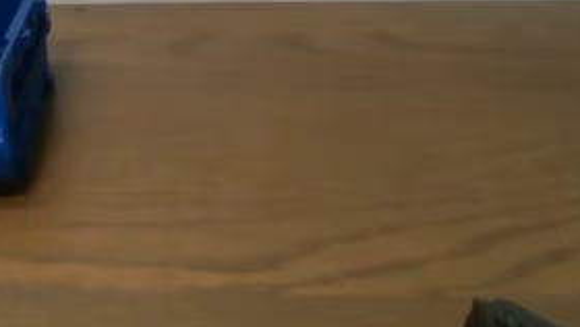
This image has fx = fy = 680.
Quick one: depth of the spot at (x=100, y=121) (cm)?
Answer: 43.1 cm.
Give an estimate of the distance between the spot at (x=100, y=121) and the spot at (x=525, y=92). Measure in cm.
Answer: 29.0 cm.
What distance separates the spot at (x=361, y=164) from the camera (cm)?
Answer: 41.6 cm.
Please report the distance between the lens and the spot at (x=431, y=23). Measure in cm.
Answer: 58.3 cm.
